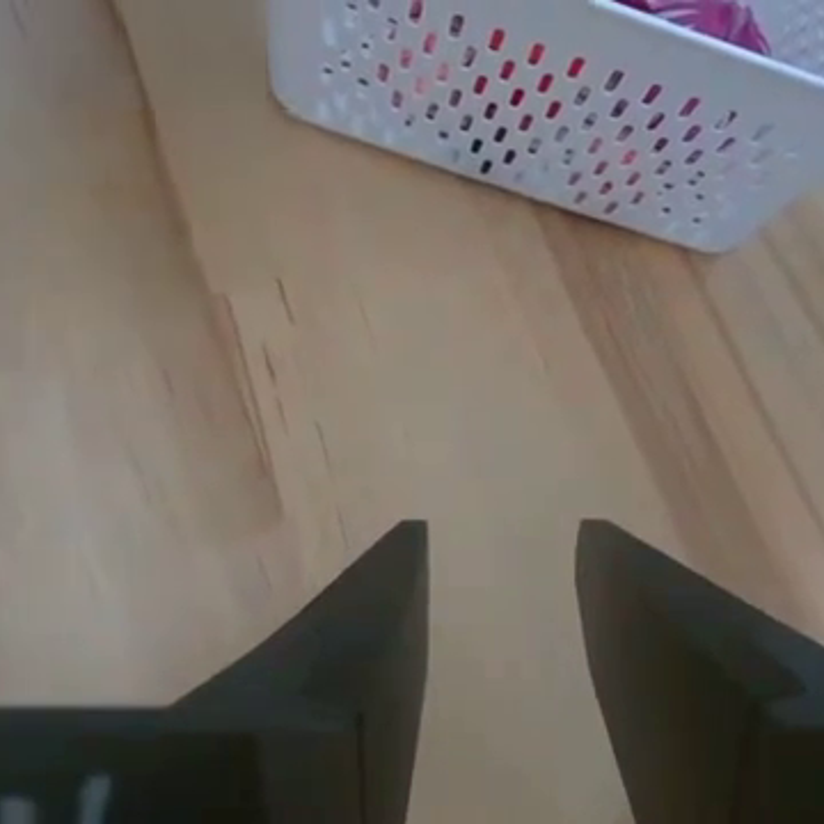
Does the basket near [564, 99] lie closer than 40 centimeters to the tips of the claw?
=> yep
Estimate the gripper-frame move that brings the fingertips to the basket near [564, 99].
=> 2.3 centimeters to the right, then 6.6 centimeters up, then 12.7 centimeters forward
